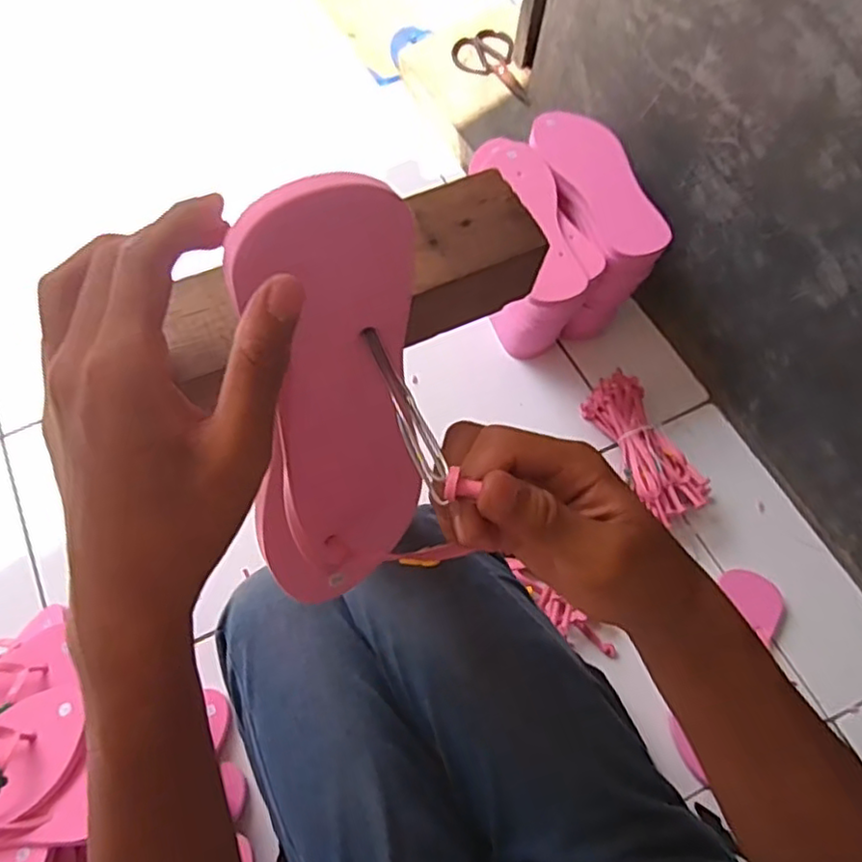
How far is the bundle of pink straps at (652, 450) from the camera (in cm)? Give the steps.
Endpoints: (599, 381), (691, 511)
Actual size ≈ 21.0 cm
Size in pixels = √((691 - 599)² + (511 - 381)²) = 159 px
Focal length ≈ 640 px
Distance from the camera = focal length × actual size / size in pixels = 640 × 21.0 / 159 = 84.5 cm
